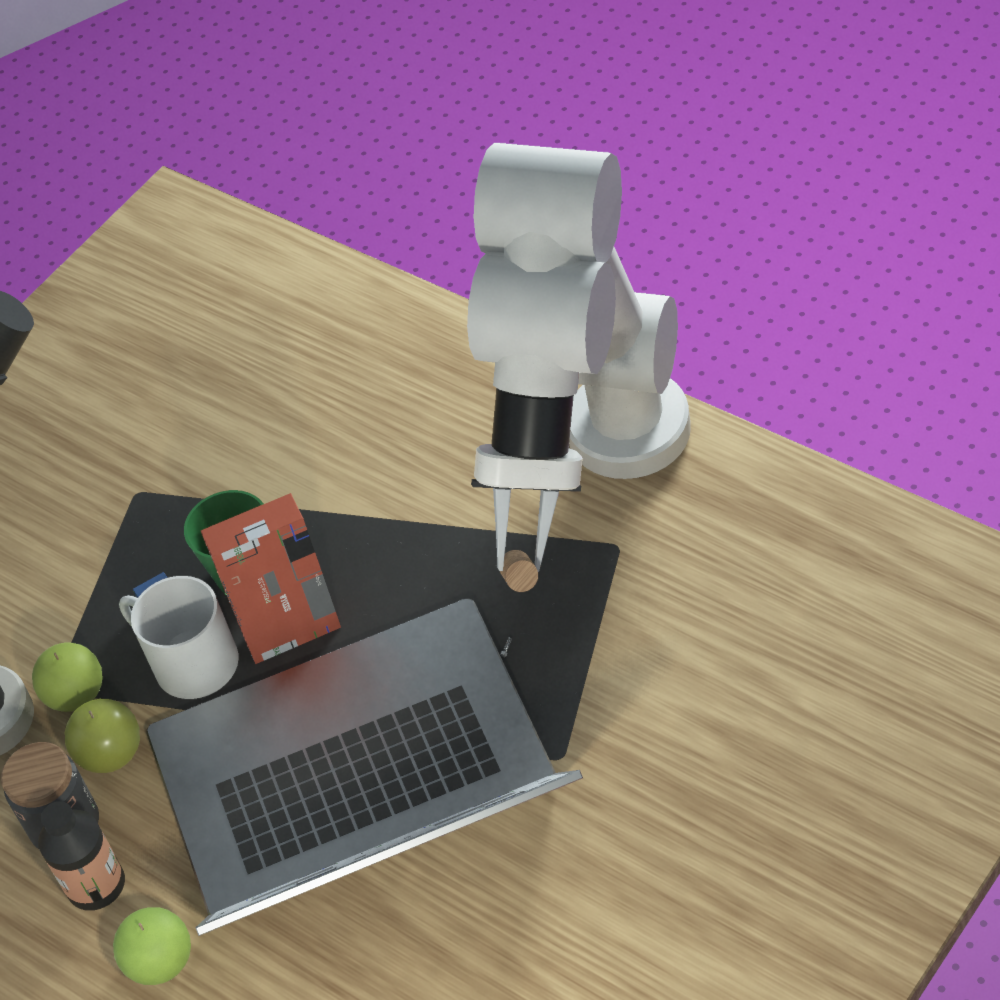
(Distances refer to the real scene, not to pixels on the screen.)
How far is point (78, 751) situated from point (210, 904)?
214mm

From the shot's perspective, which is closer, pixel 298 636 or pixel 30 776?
pixel 30 776

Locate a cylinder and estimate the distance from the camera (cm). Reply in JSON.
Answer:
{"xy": [519, 571], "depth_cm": 218.6}

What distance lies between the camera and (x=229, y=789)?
7.661 feet

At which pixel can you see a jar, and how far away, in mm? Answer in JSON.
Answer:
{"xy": [43, 785], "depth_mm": 2262}

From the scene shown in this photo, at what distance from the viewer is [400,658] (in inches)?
94.63

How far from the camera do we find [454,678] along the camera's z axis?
2378 millimetres

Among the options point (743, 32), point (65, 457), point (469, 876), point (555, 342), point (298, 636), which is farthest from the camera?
point (743, 32)

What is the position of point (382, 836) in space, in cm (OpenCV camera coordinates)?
(-11.3, 32.4, 227.7)

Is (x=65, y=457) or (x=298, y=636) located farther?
(x=65, y=457)

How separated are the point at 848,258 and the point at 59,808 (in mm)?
2081

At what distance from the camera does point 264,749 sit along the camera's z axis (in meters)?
2.36

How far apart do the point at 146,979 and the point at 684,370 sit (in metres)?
1.85

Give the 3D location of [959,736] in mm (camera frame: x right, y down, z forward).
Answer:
(440, 226, 2265)

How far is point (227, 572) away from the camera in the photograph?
7.617 ft

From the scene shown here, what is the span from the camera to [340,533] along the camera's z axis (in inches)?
99.67

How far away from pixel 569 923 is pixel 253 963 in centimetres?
30.0

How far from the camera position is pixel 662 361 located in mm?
2421

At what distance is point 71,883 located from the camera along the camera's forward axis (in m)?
2.25
